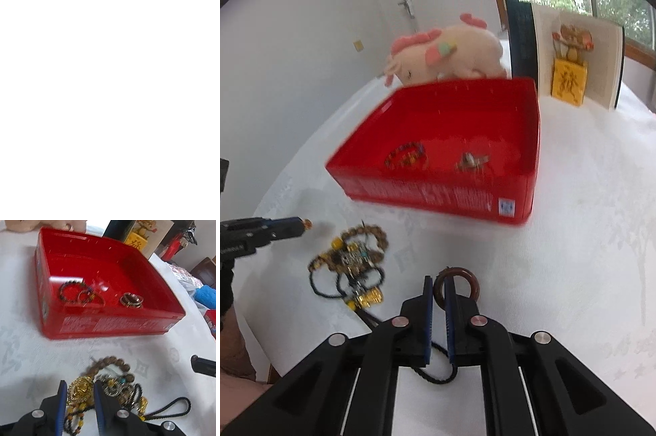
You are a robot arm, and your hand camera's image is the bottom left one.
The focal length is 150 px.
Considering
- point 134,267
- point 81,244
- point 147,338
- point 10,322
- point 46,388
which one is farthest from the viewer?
point 134,267

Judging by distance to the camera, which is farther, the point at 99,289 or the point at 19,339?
the point at 99,289

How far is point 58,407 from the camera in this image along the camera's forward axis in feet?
0.26

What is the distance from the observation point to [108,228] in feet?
1.32

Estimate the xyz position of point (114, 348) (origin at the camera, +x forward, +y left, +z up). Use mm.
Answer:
(226, -10, -30)

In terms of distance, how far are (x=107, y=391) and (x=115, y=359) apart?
0.156 feet

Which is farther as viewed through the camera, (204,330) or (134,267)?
(204,330)

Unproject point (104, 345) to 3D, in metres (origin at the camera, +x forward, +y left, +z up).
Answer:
(0.221, 0.005, -0.025)

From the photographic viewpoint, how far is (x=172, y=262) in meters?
2.44

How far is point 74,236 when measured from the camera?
0.29 meters

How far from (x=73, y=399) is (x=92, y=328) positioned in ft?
0.29

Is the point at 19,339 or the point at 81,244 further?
the point at 81,244

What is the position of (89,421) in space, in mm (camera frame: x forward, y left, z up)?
(150, 17, -105)

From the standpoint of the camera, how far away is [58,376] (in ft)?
0.54

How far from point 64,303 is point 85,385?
3.68 inches

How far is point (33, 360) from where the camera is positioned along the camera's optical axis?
0.16 meters

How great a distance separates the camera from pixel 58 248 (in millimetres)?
300

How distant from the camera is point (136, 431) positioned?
0.201 ft

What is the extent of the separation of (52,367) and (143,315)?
13.9 cm

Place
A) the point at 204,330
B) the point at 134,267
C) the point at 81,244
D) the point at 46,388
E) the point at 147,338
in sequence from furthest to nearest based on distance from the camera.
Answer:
the point at 204,330 > the point at 134,267 > the point at 81,244 > the point at 147,338 > the point at 46,388

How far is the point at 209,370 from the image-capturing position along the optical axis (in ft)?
0.61

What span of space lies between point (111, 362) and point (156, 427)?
135mm

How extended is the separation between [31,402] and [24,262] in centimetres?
25.4
